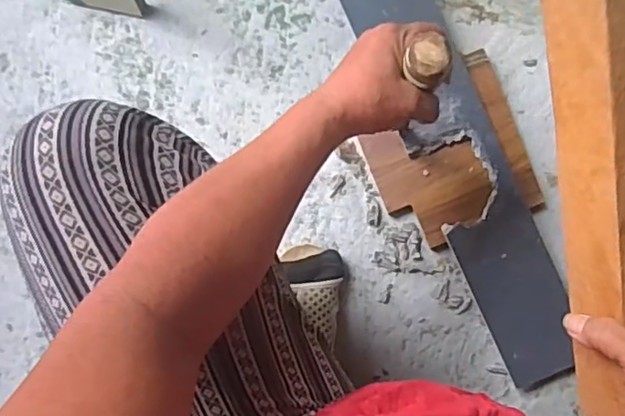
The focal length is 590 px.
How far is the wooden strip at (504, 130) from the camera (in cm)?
67.1
